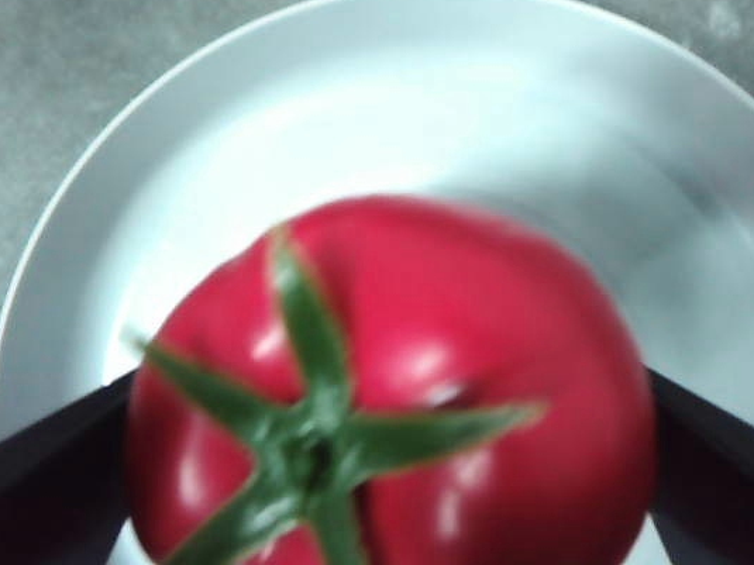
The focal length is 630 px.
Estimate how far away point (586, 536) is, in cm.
7.2
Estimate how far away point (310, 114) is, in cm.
15.0
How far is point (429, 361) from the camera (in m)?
0.073
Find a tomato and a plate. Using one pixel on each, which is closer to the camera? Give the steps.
Tomato: at (460, 314), depth ≈ 7.5 cm
Plate: at (536, 107), depth ≈ 14.6 cm
Comparison: 7.5 < 14.6
Answer: tomato
